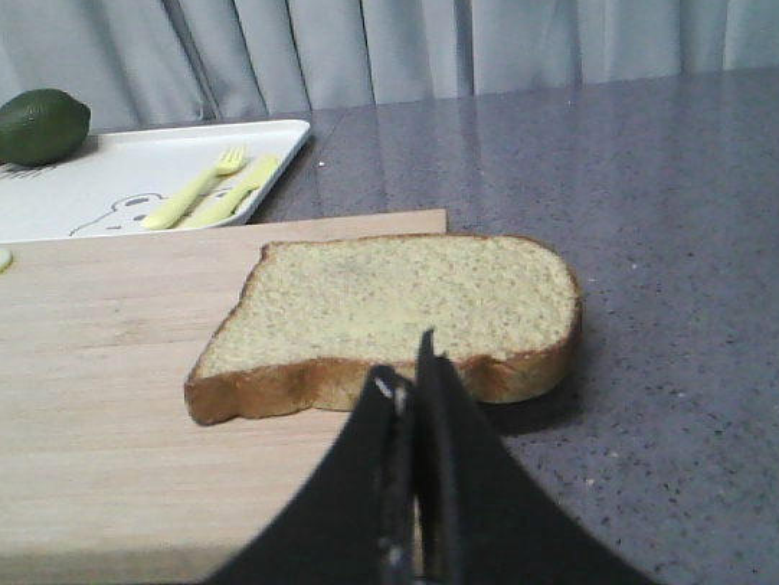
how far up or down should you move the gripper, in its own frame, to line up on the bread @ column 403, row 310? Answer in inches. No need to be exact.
2 inches down

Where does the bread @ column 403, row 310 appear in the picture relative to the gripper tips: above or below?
Above

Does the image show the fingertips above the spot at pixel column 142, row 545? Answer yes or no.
Yes

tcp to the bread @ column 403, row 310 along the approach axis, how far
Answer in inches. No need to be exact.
6 inches

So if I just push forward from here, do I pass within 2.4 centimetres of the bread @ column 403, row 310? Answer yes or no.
No

